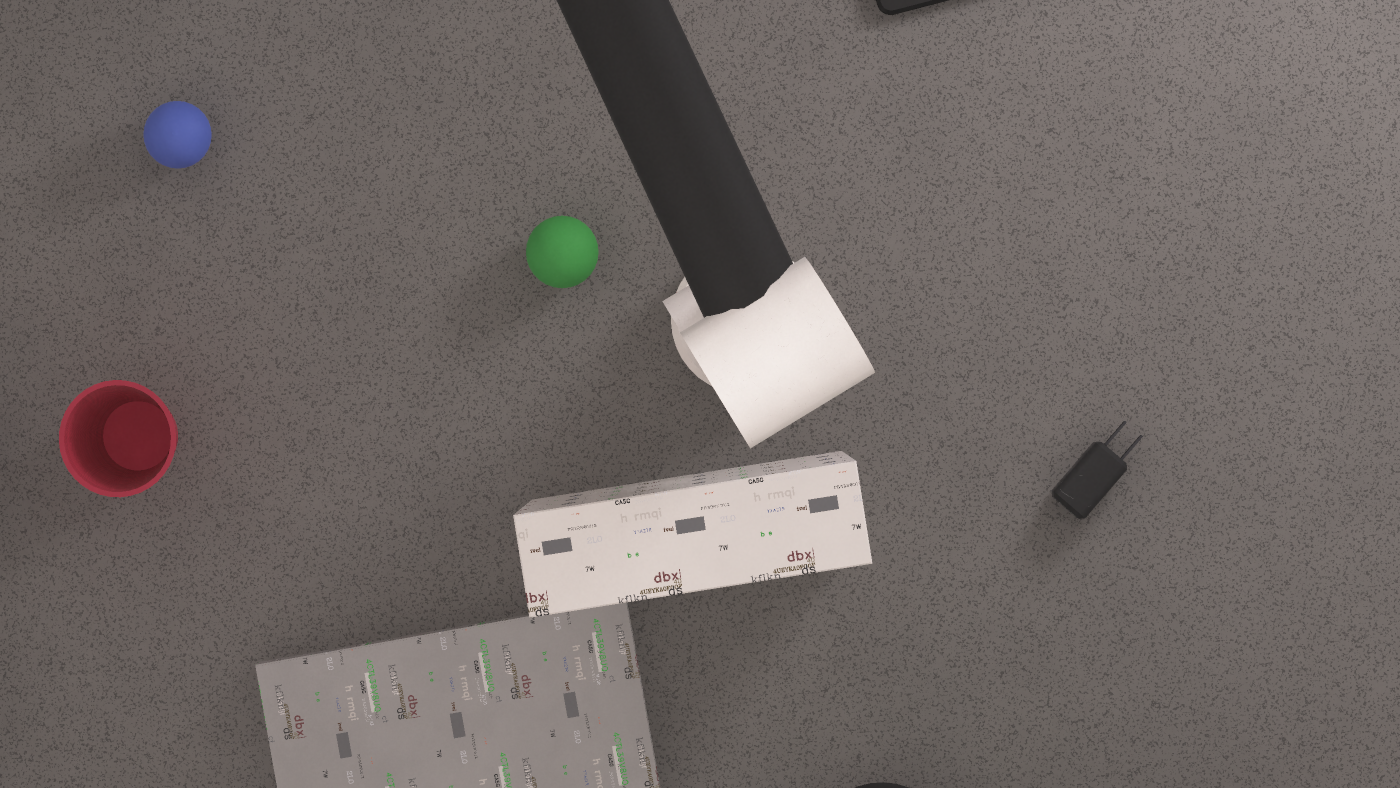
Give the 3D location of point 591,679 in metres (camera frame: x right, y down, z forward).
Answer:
(-0.064, 0.168, 2.759)

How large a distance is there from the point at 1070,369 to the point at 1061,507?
0.269 ft

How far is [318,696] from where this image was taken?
9.053 feet

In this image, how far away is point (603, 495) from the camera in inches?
103.17

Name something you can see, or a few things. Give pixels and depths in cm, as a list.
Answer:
- box (692, 533): 251.1 cm
- cup (117, 438): 278.1 cm

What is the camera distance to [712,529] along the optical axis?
8.237ft

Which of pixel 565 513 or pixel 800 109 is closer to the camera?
pixel 565 513

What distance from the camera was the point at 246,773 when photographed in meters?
2.787

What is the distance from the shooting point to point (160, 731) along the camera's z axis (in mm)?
2787

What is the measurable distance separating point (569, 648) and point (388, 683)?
0.356 feet

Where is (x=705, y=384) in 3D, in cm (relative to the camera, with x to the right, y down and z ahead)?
(0.3, -0.6, 278.5)

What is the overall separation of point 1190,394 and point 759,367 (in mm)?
559

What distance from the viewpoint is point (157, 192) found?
278.4 centimetres

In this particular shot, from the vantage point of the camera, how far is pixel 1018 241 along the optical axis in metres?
2.784

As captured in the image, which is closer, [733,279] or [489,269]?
[733,279]

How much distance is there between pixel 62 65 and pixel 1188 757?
784 millimetres

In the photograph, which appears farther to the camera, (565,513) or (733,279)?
(565,513)

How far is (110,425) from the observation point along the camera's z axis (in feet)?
9.125
